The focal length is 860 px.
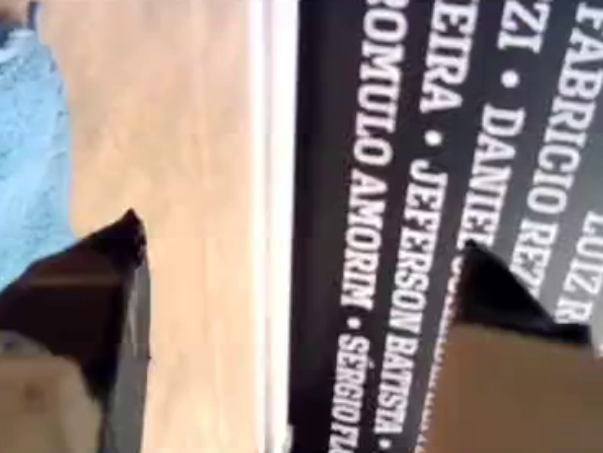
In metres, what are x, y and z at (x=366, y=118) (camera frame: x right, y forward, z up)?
(0.047, 0.633, 0.077)

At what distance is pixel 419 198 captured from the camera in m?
0.669

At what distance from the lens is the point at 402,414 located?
0.844m

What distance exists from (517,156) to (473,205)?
0.054 m

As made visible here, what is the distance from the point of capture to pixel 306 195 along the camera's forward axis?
2.260 ft

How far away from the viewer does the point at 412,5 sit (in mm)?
572

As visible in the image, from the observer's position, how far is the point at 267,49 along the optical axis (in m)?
0.535

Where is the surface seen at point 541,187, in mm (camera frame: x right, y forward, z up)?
(175, 640, 28)

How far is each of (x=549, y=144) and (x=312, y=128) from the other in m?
0.168

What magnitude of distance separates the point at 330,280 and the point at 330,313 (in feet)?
0.133

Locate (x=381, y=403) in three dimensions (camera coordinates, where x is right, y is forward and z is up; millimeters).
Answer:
(79, 841, -174)

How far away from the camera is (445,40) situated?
0.582m

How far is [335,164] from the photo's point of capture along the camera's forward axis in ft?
2.180

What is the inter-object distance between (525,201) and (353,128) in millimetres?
139

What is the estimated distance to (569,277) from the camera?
0.688 meters

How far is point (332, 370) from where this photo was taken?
0.822 m
